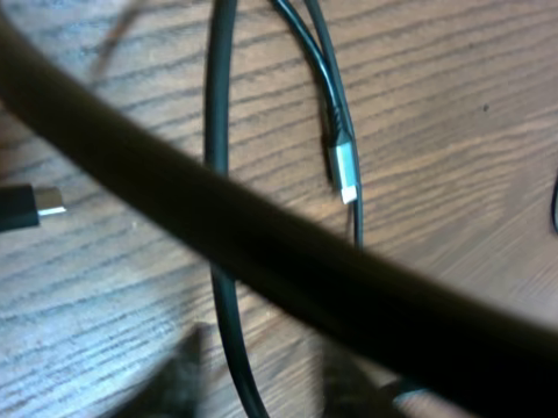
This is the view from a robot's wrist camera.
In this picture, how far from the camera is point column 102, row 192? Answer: 115 mm
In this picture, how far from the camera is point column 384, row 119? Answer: 182 mm
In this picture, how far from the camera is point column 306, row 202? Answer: 167 mm
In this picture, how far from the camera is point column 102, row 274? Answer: 122 mm
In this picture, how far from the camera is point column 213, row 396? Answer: 165 mm
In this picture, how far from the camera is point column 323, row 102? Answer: 158 mm
